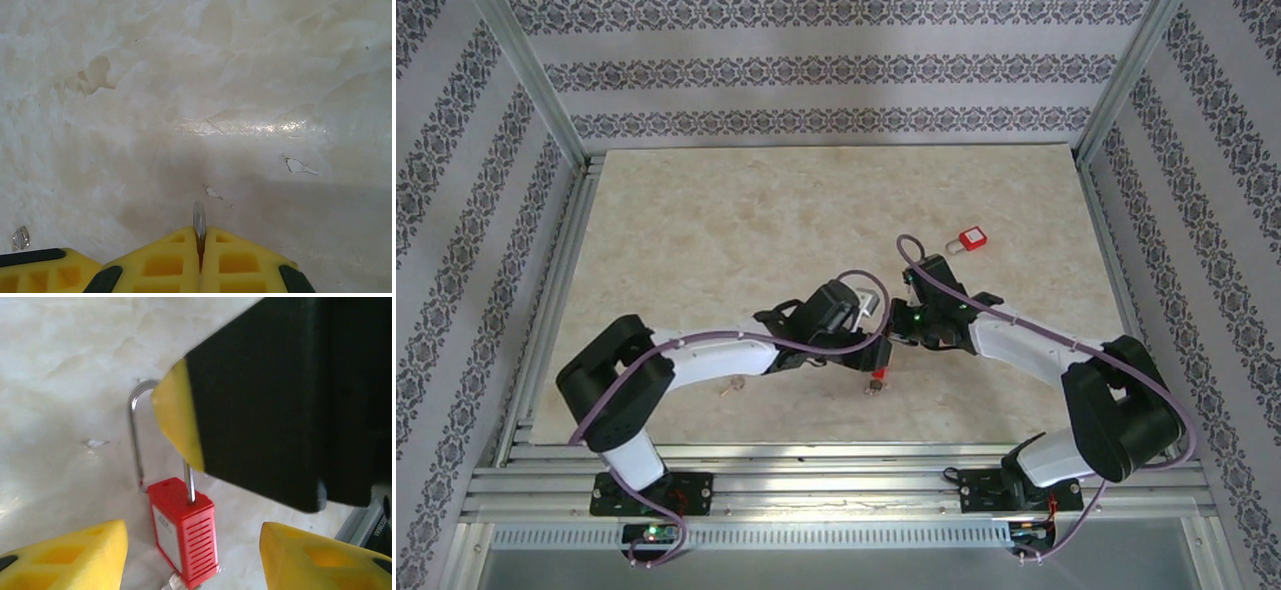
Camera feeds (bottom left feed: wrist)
Query: What depth does the camera see the red padlock at pixel (x=184, y=531) at, in meters? Round it. Number only.
Result: 0.11
Query: What depth does the camera see the surface at (x=349, y=469) at, in meters? Round it. Number only.
Result: 0.06
Query: What depth does the camera see the surface at (x=40, y=461) at, in meters? Round it. Number only.
Result: 0.12
Query: What depth does the camera see the surface at (x=62, y=430) at, in meters? Round it. Number only.
Result: 0.13
Query: What depth does the camera see the surface at (x=27, y=531) at, in meters? Round it. Number only.
Result: 0.12
Query: What depth does the camera see the surface at (x=344, y=469) at, in meters? Round it. Number only.
Result: 0.06
Query: Do you think the surface at (x=324, y=531) or the surface at (x=191, y=336) is closer to the camera?
Result: surface at (x=191, y=336)
Query: If I drew a straight line from the red padlock at pixel (x=184, y=531) to the surface at (x=62, y=430), how long would it be, in meters? Round it. Number only.
Result: 0.08
